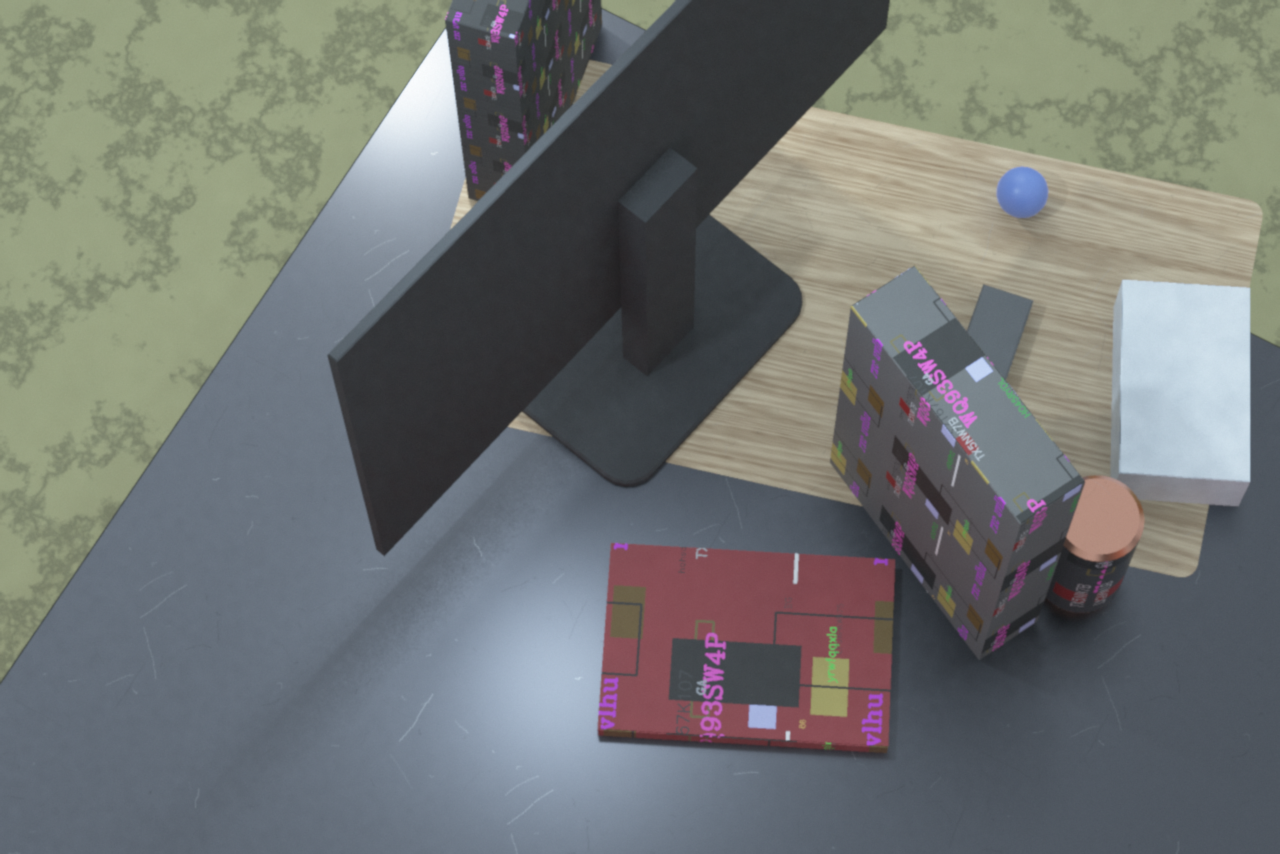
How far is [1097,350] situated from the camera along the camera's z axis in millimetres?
2402

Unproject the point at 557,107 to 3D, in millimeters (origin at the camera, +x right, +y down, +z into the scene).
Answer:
(-64, -249, 2423)

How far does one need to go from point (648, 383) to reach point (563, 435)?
0.255ft

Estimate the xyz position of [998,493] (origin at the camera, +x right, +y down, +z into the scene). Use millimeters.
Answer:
(236, 44, 2047)

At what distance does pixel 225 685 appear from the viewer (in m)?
2.305

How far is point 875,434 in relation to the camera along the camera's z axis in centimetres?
221.7

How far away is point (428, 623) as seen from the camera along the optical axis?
2322 mm

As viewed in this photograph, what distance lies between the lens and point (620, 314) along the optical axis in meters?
2.405

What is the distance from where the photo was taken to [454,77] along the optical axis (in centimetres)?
226.9

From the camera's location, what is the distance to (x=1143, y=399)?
7.642 feet

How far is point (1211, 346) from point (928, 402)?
36.6cm

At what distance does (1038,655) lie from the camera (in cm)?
230.9

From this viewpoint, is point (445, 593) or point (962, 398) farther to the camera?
point (445, 593)

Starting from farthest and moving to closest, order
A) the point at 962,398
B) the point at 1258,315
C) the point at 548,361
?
the point at 1258,315 > the point at 548,361 > the point at 962,398

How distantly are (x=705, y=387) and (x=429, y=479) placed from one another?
27.4 centimetres

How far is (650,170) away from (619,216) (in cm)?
4.0

